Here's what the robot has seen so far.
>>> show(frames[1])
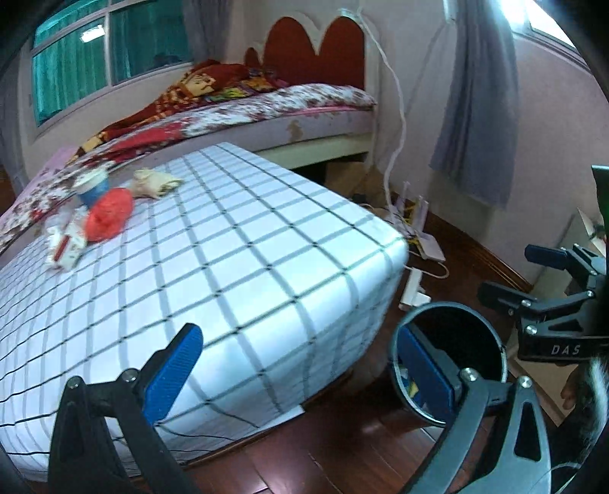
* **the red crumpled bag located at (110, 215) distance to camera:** 24 cm
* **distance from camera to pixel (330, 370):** 30 cm
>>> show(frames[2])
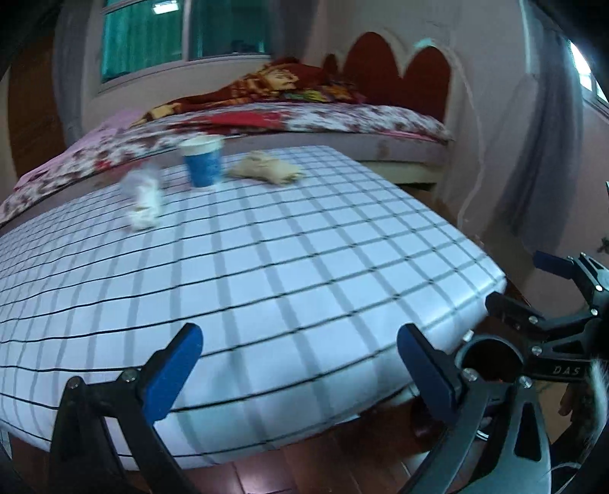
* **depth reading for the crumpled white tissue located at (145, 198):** 27 cm
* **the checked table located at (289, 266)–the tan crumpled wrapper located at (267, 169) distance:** 20 cm
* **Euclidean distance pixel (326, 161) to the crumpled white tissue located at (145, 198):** 35 cm
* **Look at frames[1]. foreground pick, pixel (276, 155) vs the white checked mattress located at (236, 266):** The white checked mattress located at (236, 266)
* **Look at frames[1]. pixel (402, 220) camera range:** 93 cm
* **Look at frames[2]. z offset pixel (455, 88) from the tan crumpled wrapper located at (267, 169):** 29 cm
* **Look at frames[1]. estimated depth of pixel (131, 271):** 20 cm
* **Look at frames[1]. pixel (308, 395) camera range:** 33 cm
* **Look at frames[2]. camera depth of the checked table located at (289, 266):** 22 cm
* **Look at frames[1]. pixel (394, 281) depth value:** 23 cm
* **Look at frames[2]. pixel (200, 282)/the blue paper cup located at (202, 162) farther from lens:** The blue paper cup located at (202, 162)
